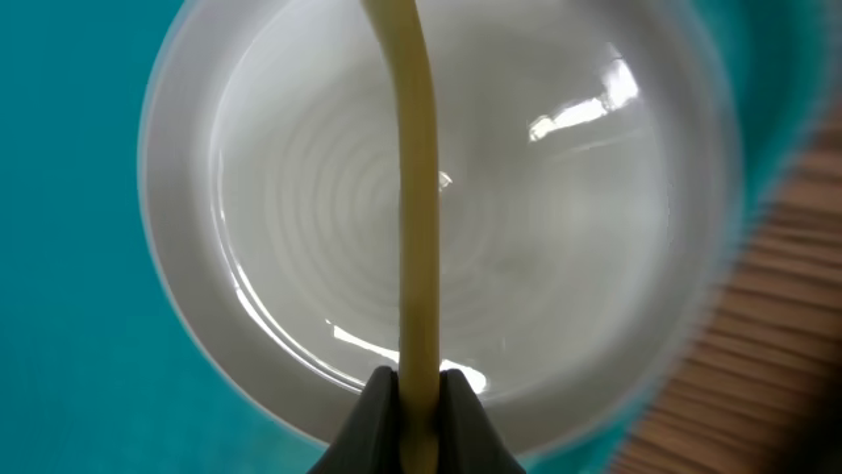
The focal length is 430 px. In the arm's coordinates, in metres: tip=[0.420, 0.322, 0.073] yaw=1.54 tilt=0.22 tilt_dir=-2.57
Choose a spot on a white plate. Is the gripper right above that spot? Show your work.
White plate: at (586, 175)
Spot straight below the gripper: (416, 392)
Gap right in the image: about 0.048 m
Gap up in the image: about 0.041 m
Image right, in the arm's axes = (cos(yaw), sin(yaw)) = (cos(1.54), sin(1.54)) = (0.031, 1.000)
Image up, in the arm's axes = (-sin(yaw), cos(yaw)) = (-1.000, 0.031)
Move = gap right * image right + gap up * image up = 0.048 * (0.031, 1.000) + 0.041 * (-1.000, 0.031) = (-0.040, 0.049) m
New position = tip + move = (0.420, 0.322) + (-0.040, 0.049) = (0.380, 0.371) m
Distance to move = sqrt((-0.040)^2 + 0.049^2) = 0.063 m
Lined up (within 0.02 m)? 0.063 >= 0.02, so no
